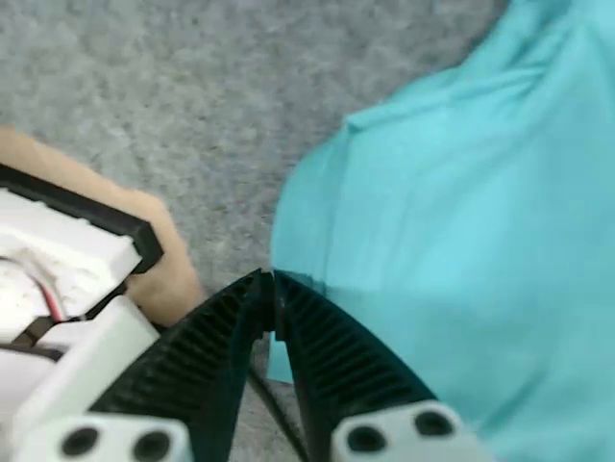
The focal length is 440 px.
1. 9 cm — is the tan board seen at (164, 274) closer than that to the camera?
no
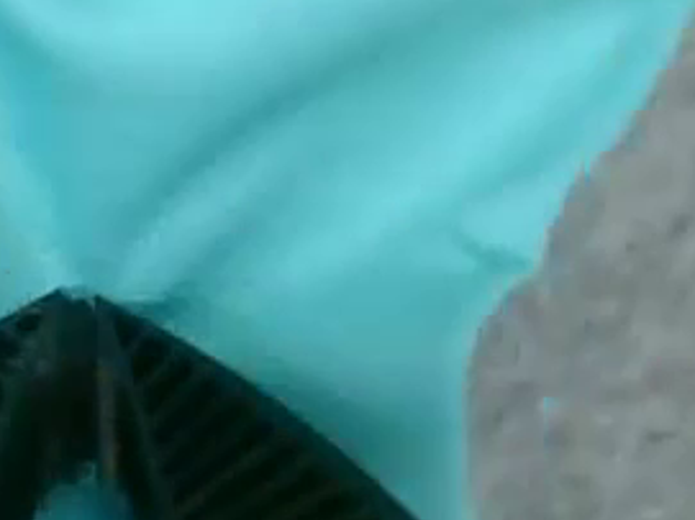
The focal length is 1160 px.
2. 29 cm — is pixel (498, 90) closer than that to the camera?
yes
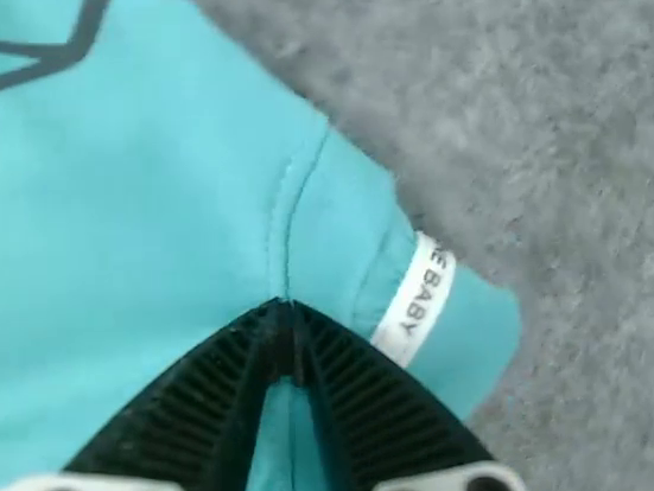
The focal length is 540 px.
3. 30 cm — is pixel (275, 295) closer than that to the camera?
yes
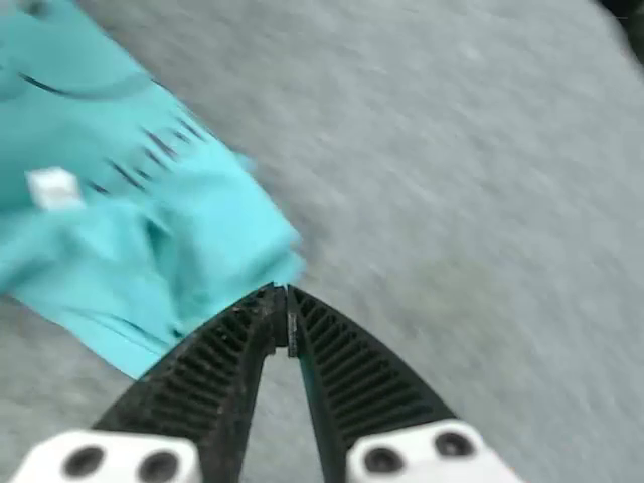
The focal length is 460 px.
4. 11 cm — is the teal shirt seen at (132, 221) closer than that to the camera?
no
